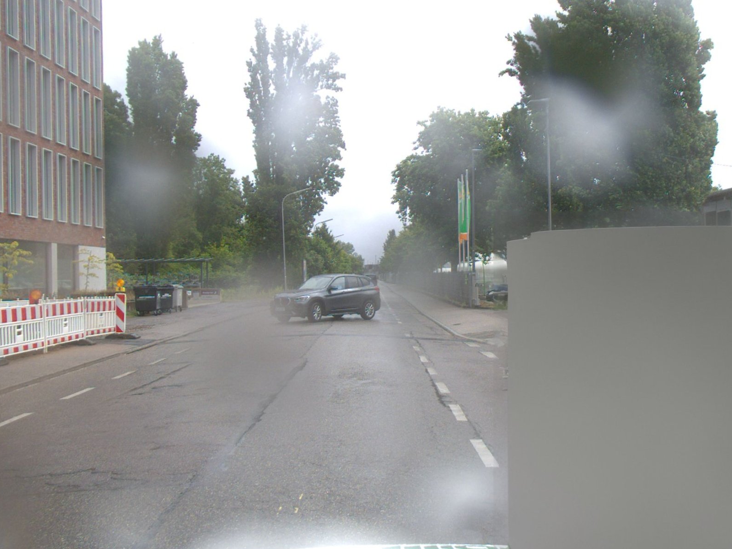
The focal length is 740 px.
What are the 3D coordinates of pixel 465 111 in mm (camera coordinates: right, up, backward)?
(6471, 10033, -47844)

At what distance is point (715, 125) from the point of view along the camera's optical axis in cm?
2270

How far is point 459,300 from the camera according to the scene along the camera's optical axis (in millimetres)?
37788

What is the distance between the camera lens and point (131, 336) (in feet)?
68.3

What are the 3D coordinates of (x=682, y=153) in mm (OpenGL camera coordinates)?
(9146, 3329, -21086)

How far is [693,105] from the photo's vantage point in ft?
74.2

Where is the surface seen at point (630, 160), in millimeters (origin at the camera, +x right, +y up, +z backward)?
(8032, 3290, -22202)

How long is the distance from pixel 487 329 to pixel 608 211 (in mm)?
5672

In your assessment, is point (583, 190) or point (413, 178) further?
point (413, 178)

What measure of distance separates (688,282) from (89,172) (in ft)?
93.7

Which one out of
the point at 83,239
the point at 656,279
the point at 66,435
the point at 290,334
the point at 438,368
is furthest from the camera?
the point at 83,239

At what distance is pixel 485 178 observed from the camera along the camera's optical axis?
152 feet

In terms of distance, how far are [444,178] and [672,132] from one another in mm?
25438

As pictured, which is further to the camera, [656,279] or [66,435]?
[656,279]

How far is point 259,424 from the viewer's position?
7.06 metres

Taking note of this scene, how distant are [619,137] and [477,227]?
25.0 metres

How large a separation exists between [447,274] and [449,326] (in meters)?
24.5

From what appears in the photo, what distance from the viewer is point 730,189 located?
5070 centimetres

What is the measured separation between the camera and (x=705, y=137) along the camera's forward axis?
879 inches

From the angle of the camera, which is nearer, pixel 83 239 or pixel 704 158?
pixel 704 158

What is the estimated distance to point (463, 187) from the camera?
4370cm

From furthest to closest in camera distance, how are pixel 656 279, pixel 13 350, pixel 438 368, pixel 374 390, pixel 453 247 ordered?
pixel 453 247 > pixel 656 279 > pixel 13 350 > pixel 438 368 > pixel 374 390

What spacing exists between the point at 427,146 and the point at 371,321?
90.8 ft
